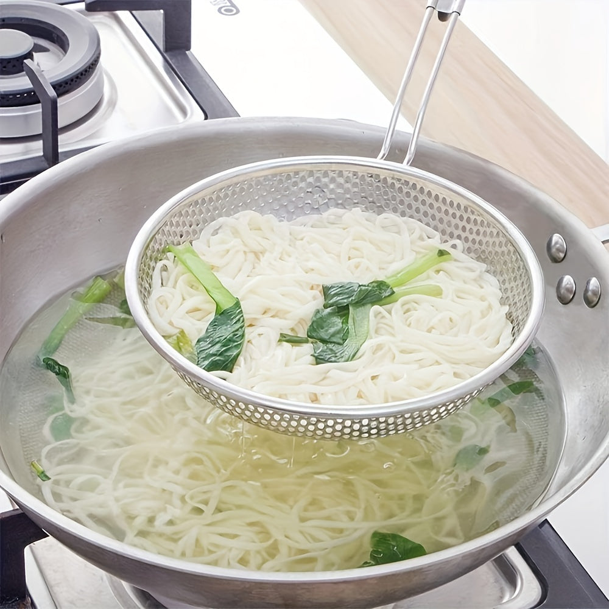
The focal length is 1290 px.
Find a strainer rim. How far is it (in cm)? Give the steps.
Position in the image: (332, 408)
Endpoints: (125, 274), (539, 316)
Size in the image = √((539 − 125)² + (316 − 274)²) = 416 px
Actual size ≈ 21.1 cm
Distance from the camera = focal length × actual size / size in the image = 1290 × 21.1 / 416 = 65.4 cm
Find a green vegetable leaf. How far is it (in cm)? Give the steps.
Position in the image: (224, 320)
Endpoints: (189, 243), (230, 371)
Size in the image = √((230 − 189)² + (371 − 243)²) = 134 px
Actual size ≈ 7.0 cm
Distance from the camera = focal length × actual size / size in the image = 1290 × 7.0 / 134 = 67.4 cm
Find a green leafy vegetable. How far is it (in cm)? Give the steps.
Position in the image: (356, 307)
Endpoints: (283, 341), (446, 251)
Size in the image = √((446 − 283)² + (341 − 251)²) = 186 px
Actual size ≈ 9.9 cm
Distance from the camera = focal length × actual size / size in the image = 1290 × 9.9 / 186 = 68.7 cm
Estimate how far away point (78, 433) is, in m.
0.676
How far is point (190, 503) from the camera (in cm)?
64.2
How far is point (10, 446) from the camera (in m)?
0.658
